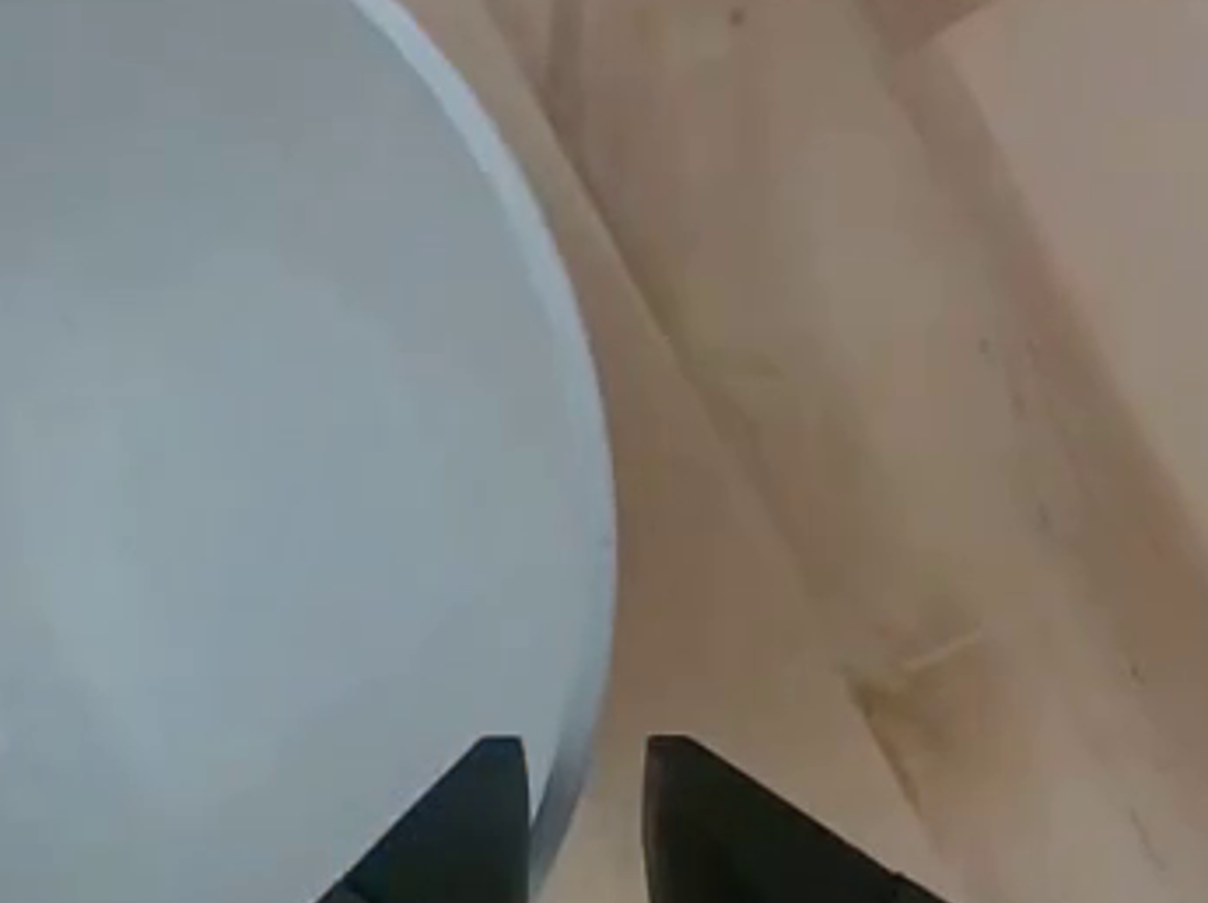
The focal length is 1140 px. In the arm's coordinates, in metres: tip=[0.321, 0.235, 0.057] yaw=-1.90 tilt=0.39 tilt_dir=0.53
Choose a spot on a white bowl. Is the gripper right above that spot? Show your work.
White bowl: pixel (36, 460)
Where the gripper would land: (698, 664)
Gap right in the image ≈ -0.103 m
Gap up in the image ≈ 0.030 m
Image right, in the arm's axes = (cos(yaw), sin(yaw)) = (cos(-1.90), sin(-1.90)) = (-0.323, -0.946)
Image up, in the arm's axes = (-sin(yaw), cos(yaw)) = (0.946, -0.323)
Move = gap right × image right + gap up × image up = -0.103 × (-0.323, -0.946) + 0.030 × (0.946, -0.323) = (0.062, 0.088) m
Target = tip + move = (0.321, 0.235) + (0.062, 0.088) = (0.383, 0.323) m
Length of the move = √(0.062² + 0.088²) = 0.108 m
Lined up (within 0.02 m)? 0.108 ≥ 0.02, so no
